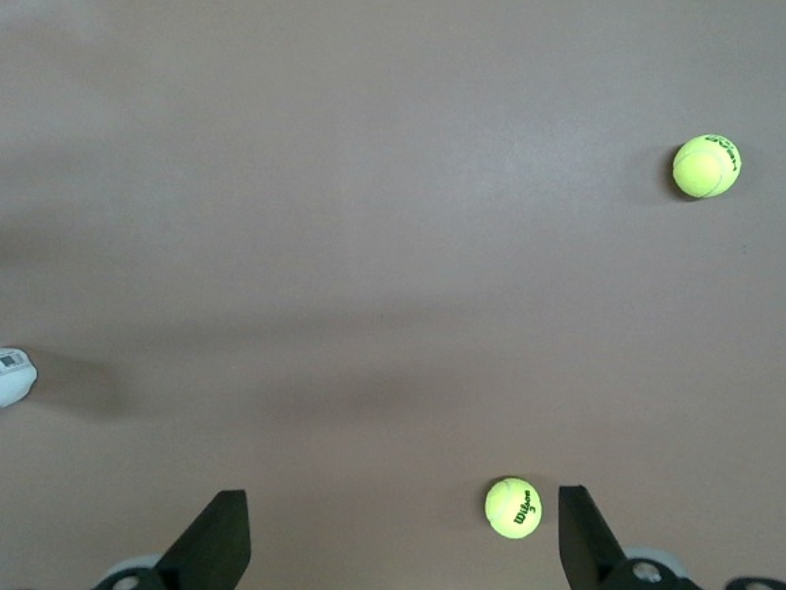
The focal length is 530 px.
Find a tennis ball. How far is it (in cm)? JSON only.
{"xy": [706, 165], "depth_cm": 55.6}
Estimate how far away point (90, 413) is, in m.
0.68
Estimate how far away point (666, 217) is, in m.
0.62
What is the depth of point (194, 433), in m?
0.68
